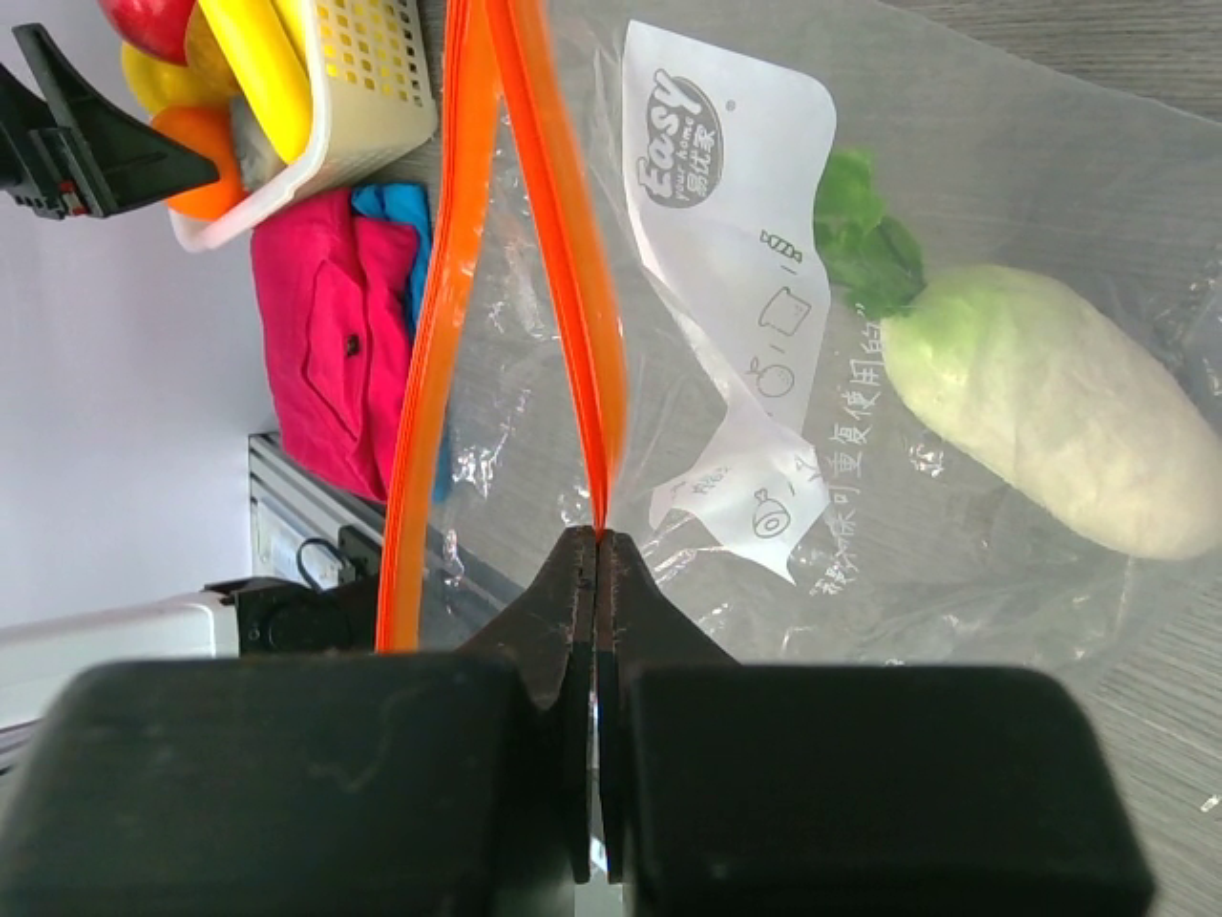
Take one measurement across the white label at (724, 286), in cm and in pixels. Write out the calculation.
Actual span: about 24.5 cm
Endpoints: (719, 543), (729, 51)
Span in the image = sqrt((729 - 719)^2 + (543 - 51)^2) = 492 px
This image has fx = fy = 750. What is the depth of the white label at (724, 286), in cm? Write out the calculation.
Depth = focal length * actual span / span in the image = 750 * 24.5 / 492 = 37.3 cm
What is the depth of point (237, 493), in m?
0.826
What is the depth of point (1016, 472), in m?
0.259
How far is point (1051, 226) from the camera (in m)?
0.274
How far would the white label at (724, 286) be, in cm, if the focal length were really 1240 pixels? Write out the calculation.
Depth = focal length * actual span / span in the image = 1240 * 24.5 / 492 = 61.7 cm
